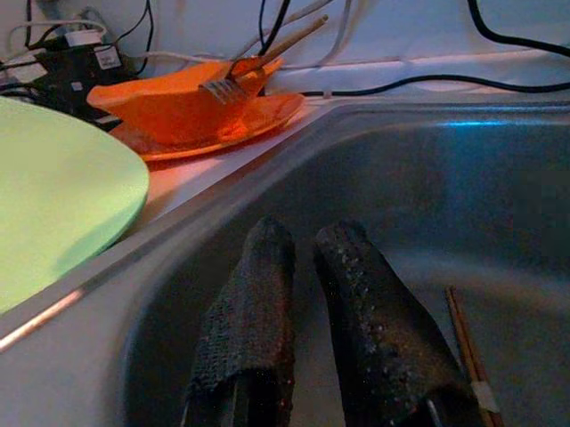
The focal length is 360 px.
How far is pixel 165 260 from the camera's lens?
7.19 inches

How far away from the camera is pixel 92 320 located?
0.145m

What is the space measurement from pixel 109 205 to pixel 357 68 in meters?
0.338

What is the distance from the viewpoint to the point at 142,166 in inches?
9.88

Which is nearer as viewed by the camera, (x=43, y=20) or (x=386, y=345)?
(x=386, y=345)

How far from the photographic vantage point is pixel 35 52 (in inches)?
22.34

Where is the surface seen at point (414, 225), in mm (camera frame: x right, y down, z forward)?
(133, 17, 359)

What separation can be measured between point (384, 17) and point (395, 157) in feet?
0.583

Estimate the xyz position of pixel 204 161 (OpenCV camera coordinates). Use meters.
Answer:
(-0.070, -0.042, 0.312)

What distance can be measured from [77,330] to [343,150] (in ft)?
0.817

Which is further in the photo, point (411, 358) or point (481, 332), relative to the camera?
point (481, 332)

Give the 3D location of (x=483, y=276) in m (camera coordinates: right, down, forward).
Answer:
(0.201, 0.068, 0.354)

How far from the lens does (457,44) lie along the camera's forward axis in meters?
0.374

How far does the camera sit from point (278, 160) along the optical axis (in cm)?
29.0

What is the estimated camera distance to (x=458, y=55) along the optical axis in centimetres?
37.8

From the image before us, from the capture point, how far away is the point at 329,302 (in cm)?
7.9

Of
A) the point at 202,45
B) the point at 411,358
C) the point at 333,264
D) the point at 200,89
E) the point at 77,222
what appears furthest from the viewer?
the point at 202,45

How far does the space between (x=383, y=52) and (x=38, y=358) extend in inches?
16.94

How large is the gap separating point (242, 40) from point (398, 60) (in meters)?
0.214

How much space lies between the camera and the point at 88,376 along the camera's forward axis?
120 mm

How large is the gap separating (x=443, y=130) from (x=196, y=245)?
24.9 centimetres

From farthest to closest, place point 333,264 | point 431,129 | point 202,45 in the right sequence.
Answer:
point 202,45 > point 431,129 > point 333,264

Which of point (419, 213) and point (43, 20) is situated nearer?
point (419, 213)
